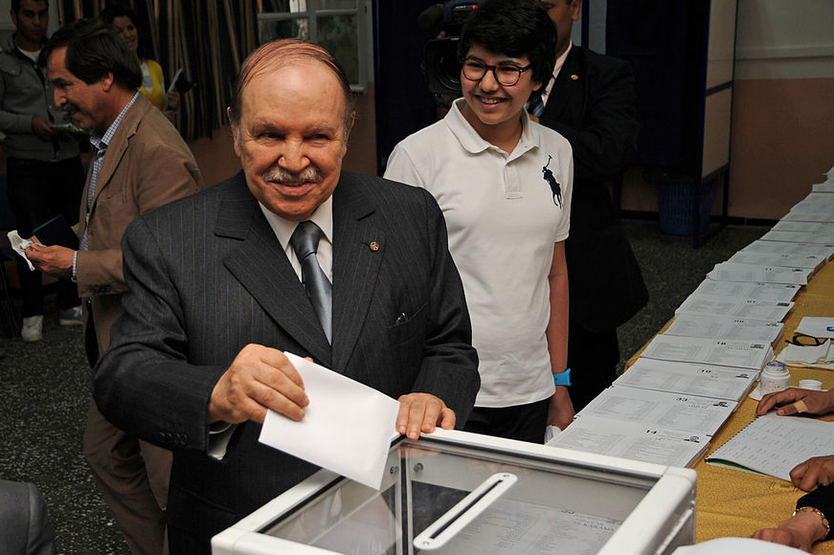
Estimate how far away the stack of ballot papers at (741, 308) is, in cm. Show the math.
Opposite edges: (679, 306), (788, 312)
Physical span ≈ 32.9 cm
Apparent span = √((788 - 679)² + (312 - 306)²) = 109 px
Focal length ≈ 970 px
Depth = focal length · physical span / apparent span = 970 · 32.9 / 109 = 292.8 cm
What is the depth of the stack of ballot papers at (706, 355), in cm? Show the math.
Opposite edges: (647, 346), (769, 357)
Physical span ≈ 32.4 cm
Apparent span = √((769 - 647)² + (357 - 346)²) = 122 px
Depth = focal length · physical span / apparent span = 970 · 32.4 / 122 = 257.6 cm
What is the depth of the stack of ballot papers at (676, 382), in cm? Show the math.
Opposite edges: (625, 371), (751, 386)
Physical span ≈ 31.5 cm
Apparent span = √((751 - 625)² + (386 - 371)²) = 127 px
Depth = focal length · physical span / apparent span = 970 · 31.5 / 127 = 240.6 cm
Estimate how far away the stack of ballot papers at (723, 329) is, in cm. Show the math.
Opposite edges: (670, 323), (781, 334)
Physical span ≈ 31.4 cm
Apparent span = √((781 - 670)² + (334 - 323)²) = 112 px
Depth = focal length · physical span / apparent span = 970 · 31.4 / 112 = 271.9 cm
